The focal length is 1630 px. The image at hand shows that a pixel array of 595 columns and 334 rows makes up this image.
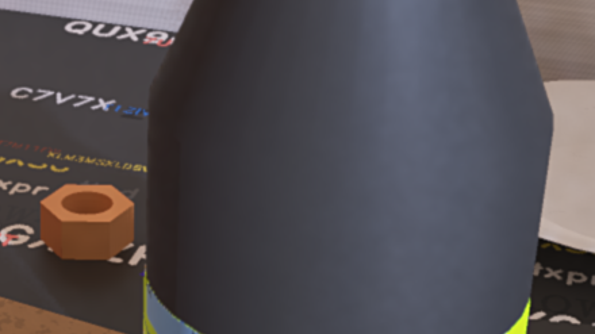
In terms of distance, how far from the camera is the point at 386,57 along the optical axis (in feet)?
0.901

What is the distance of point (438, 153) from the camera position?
278 millimetres

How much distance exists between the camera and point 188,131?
0.942 feet

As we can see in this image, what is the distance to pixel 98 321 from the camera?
23.27 inches

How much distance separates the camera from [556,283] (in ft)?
2.095

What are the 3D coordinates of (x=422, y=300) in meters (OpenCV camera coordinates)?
(0.022, 0.023, 0.287)

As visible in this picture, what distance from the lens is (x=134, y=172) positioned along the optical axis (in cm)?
70.7

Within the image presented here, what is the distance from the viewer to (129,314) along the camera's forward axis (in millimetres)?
597

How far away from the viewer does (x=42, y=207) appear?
2.090ft

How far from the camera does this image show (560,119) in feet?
2.493
